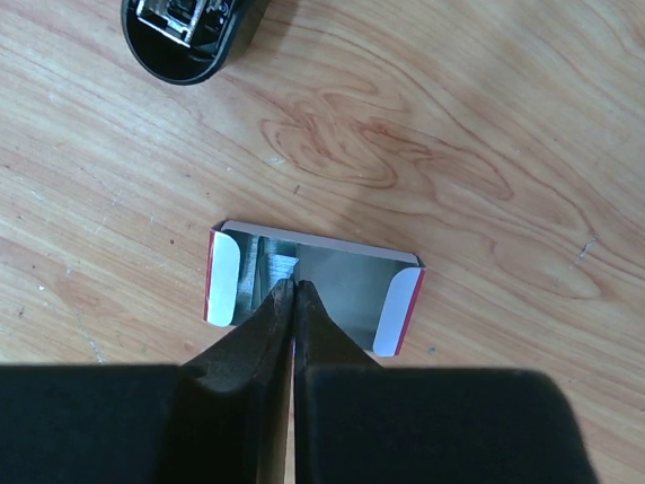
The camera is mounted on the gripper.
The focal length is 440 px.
nearest to cam (the surface at (371,42)|the surface at (593,454)) = the surface at (371,42)
the surface at (416,331) camera distance = 16.8 centimeters
the surface at (20,53) rearward offset from the surface at (206,31) = 3.0 centimeters
distance camera to the surface at (608,375) = 17.2 centimeters
the surface at (465,69) depth = 12.5 centimeters
